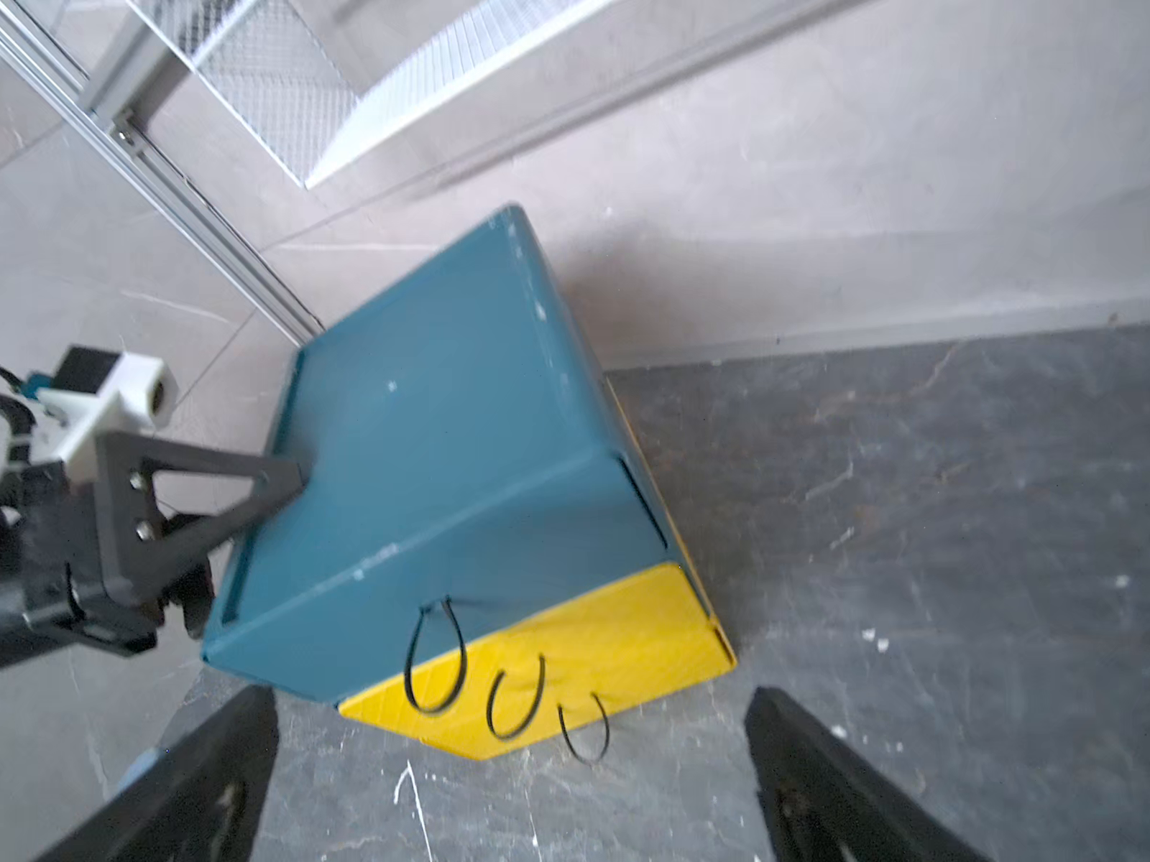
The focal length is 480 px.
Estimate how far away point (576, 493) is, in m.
0.164
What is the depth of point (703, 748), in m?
0.280
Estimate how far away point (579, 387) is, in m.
0.175
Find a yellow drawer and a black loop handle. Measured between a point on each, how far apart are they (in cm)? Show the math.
Yellow drawer: pixel (632, 641), depth ~ 24.3 cm
Black loop handle: pixel (445, 603), depth ~ 19.3 cm
Gap in the image plane ~ 9.3 cm
Depth gap = 24.3 - 19.3 = 5.0 cm
Straight-line distance = sqrt(gap in the image plane**2 + depth gap**2) = sqrt(9.3**2 + 5.0**2) = 10.6 cm
